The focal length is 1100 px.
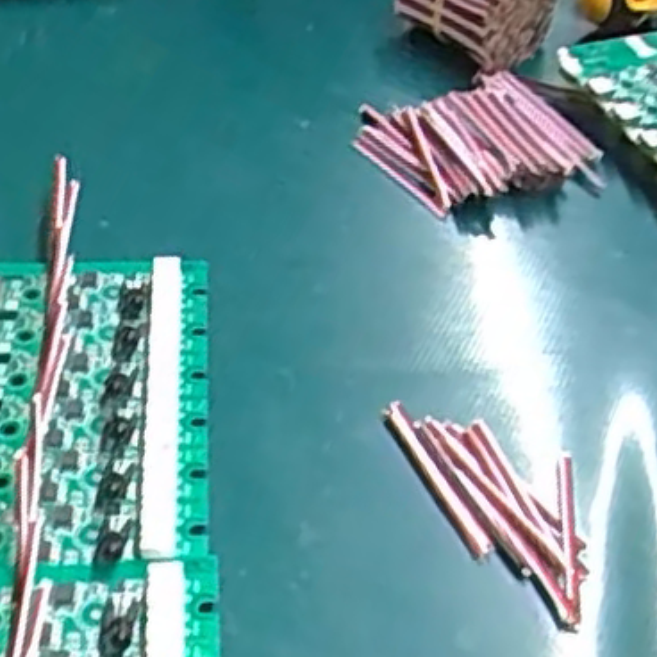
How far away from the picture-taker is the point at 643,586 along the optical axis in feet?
0.836

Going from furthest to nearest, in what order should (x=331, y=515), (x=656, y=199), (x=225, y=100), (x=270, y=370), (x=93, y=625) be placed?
(x=225, y=100) → (x=656, y=199) → (x=270, y=370) → (x=331, y=515) → (x=93, y=625)

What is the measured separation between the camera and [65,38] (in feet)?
1.377

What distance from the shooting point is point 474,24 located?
387 millimetres

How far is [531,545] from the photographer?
0.840 feet

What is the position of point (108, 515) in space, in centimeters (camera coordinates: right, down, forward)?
(-5.1, 4.3, 25.9)

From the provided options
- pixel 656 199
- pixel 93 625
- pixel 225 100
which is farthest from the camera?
pixel 225 100

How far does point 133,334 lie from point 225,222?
58 millimetres

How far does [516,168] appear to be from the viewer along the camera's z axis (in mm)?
344

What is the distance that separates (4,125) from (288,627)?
0.214 metres

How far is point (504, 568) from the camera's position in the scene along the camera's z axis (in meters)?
0.257

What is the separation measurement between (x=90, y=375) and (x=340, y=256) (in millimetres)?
82

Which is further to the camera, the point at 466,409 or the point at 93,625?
the point at 466,409

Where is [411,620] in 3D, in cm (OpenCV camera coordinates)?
(1.8, 6.5, 24.7)

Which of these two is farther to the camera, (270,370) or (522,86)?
(522,86)

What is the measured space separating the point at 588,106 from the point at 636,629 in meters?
0.191

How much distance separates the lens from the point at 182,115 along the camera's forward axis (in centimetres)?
37.9

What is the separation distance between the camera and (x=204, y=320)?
1.002 ft

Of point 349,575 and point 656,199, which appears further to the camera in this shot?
point 656,199

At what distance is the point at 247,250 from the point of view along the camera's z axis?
327mm

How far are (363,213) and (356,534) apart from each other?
0.115 meters

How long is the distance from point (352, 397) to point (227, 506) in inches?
1.84

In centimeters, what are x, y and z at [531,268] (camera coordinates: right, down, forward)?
(6.0, -1.8, 32.6)
